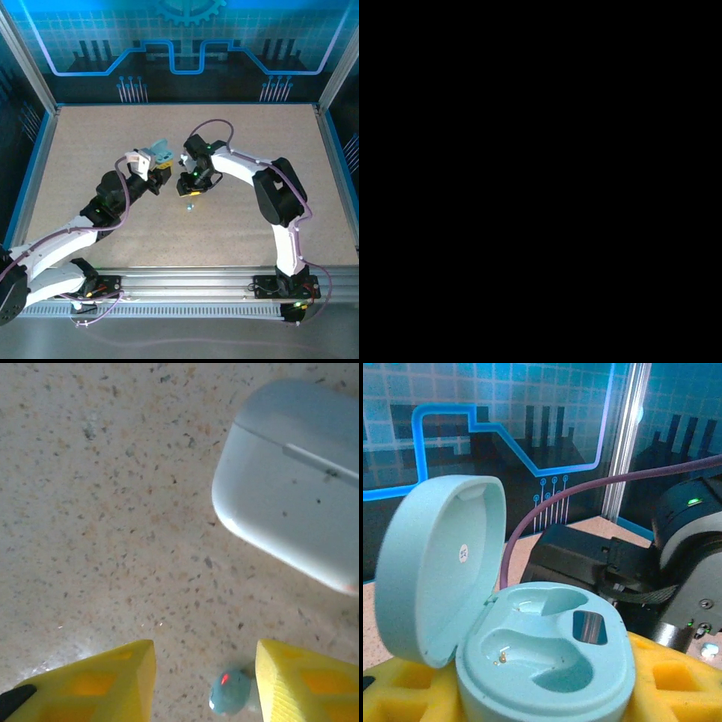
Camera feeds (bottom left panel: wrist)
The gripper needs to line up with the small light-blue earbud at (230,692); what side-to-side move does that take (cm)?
1cm right
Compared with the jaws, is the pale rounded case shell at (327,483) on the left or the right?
right
